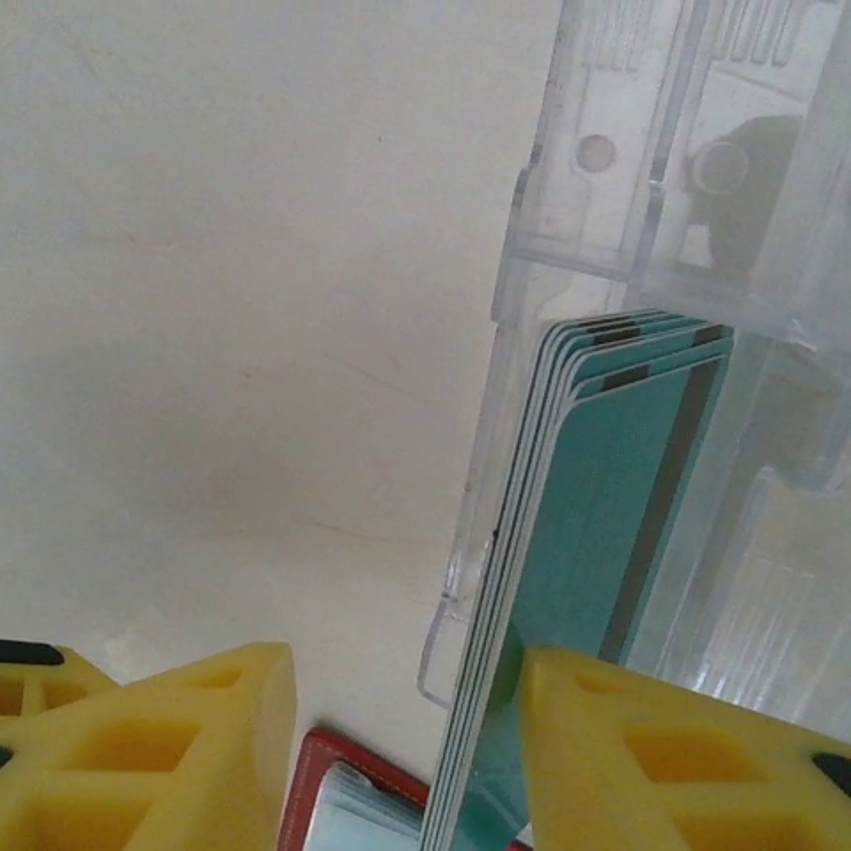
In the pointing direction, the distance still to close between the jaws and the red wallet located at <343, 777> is sixty-eight millimetres.
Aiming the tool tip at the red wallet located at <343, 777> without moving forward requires eighteen millimetres left and one hundred fourteen millimetres down.
